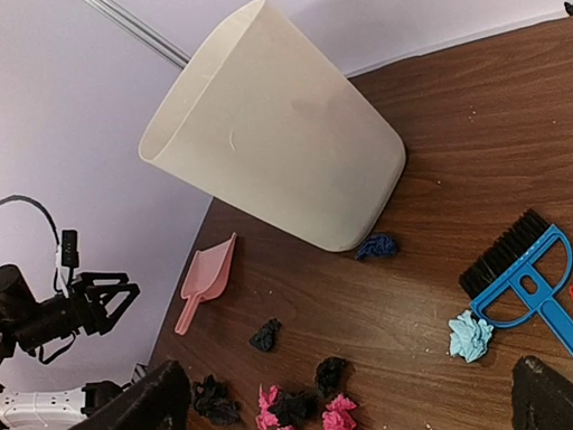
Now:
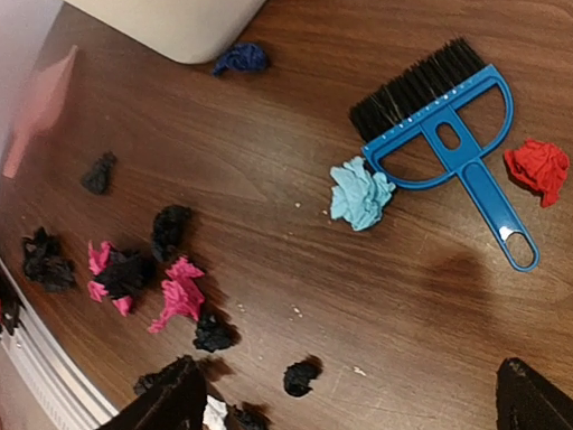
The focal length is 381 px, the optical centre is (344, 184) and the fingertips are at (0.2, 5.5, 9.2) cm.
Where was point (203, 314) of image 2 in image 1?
out of view
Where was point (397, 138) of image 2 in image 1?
[493, 292]
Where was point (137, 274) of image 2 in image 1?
[302, 408]
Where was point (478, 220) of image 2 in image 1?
[555, 342]
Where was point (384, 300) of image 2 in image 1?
[493, 411]
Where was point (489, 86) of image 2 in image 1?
[554, 241]
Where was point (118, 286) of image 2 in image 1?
[286, 415]
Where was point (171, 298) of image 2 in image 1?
[330, 423]
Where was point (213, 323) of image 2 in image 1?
out of view
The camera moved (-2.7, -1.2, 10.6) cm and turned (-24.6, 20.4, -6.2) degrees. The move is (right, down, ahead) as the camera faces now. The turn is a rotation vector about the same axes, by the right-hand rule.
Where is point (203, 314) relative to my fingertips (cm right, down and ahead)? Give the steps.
Match in image 1: out of view, so can't triangulate
Estimated depth: about 27.2 cm
Right of the camera: about -11.1 cm
Down from the camera: about 10.1 cm
Offset = (right, down, depth) - fingertips = (-11.1, 10.1, 27.2) - (0.2, 5.5, 9.2) = (-11.3, 4.6, 18.0) cm
Would the fingertips close on that exact spot? no
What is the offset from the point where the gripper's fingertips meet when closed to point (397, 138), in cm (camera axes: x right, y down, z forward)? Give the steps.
Match in image 1: (493, 292)
Lens distortion: too large to triangulate
Estimated depth: about 25.1 cm
Right of the camera = (x - centre x) * depth / focal length = (397 - 344) * 25.1 / 381 = 3.5 cm
Down from the camera = (y - centre y) * depth / focal length = (138 - 184) * 25.1 / 381 = -3.0 cm
Offset = (right, down, depth) - fingertips = (3.5, -3.0, 25.1) - (0.2, 5.5, 9.2) = (3.3, -8.5, 15.9) cm
Would the fingertips close on that exact spot? no
